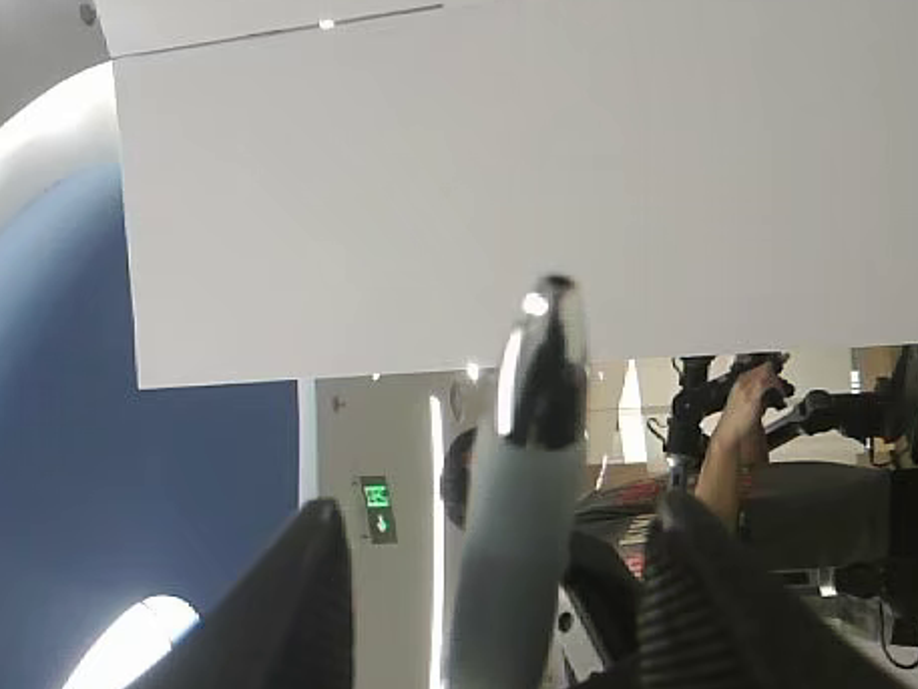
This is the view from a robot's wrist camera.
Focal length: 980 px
> Please find the distance between the grey grip and the gripper's fingertips.
1: 1.1 inches
2: 0.6 inches
2
